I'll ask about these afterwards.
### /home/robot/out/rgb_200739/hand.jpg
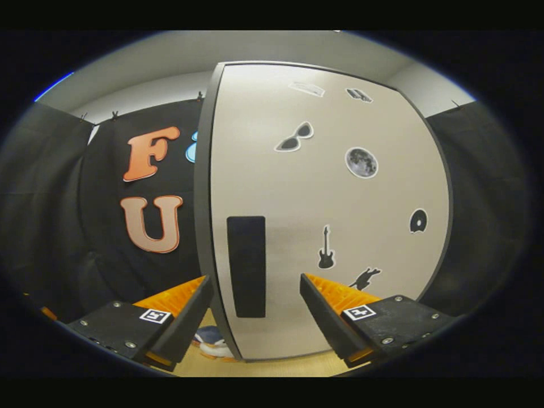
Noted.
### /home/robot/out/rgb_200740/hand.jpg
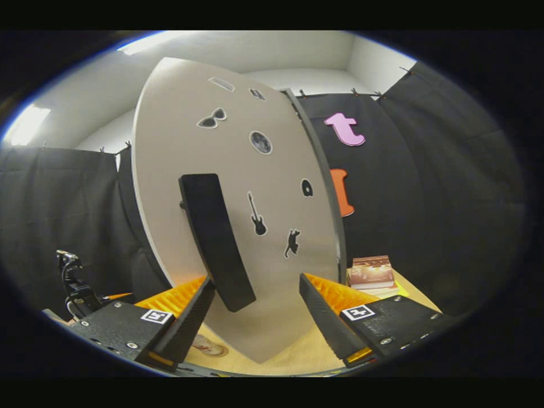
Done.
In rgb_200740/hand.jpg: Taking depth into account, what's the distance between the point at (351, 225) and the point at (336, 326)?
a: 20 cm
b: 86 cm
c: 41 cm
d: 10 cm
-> b
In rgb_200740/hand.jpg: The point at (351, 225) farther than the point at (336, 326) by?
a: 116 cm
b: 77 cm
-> b
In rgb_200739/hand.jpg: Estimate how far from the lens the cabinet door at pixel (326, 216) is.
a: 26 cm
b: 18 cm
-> b
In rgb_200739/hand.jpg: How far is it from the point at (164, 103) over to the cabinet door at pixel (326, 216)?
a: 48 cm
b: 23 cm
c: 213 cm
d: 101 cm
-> d
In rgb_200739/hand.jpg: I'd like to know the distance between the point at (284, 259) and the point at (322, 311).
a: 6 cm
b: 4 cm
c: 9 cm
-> c
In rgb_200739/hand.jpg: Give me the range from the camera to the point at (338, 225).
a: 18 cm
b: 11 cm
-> a
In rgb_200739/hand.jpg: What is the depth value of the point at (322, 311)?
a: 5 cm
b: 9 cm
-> b
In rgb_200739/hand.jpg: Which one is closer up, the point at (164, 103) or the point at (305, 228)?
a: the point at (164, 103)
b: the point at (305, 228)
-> b
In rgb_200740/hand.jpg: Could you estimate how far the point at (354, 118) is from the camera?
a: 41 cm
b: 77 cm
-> b
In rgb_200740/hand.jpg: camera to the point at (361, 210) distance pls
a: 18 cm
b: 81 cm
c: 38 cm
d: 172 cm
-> b
